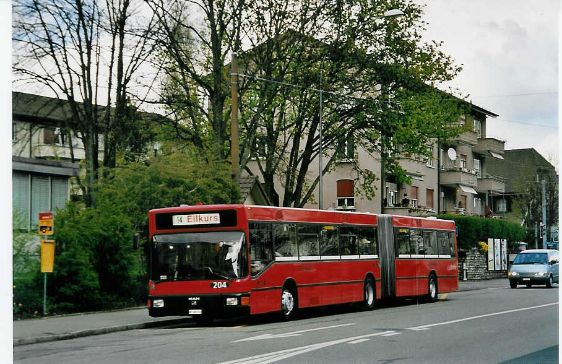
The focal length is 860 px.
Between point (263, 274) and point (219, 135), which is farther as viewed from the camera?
point (219, 135)

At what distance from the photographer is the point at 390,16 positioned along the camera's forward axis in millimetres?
29531

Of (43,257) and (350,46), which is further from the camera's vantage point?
(350,46)

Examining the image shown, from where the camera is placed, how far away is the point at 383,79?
3566 cm

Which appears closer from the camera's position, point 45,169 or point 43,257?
point 43,257

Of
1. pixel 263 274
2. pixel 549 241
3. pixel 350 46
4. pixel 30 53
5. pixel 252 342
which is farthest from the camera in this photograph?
pixel 549 241

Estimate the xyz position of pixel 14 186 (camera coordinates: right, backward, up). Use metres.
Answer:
(-7.11, -22.86, -0.11)

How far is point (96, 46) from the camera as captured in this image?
31.1 metres

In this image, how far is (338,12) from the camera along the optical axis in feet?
115

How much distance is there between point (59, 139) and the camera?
50.1 m

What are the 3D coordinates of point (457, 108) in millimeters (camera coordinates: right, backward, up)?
(7620, -36938, 3189)

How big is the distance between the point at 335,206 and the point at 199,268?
3826cm

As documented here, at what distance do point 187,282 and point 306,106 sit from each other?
1865 centimetres

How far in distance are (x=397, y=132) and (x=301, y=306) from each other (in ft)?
53.9

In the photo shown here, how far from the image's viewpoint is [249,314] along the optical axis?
18094mm

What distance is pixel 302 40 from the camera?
3441 centimetres

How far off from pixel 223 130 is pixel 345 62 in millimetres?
6567

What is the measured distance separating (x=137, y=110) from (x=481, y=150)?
4132cm

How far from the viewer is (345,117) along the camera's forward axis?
37188mm

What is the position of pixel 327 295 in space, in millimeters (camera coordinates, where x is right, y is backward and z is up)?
(1161, -21562, -2859)

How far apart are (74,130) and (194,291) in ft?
50.5

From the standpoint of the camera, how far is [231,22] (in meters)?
32.7

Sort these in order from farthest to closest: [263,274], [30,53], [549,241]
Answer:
[549,241], [30,53], [263,274]
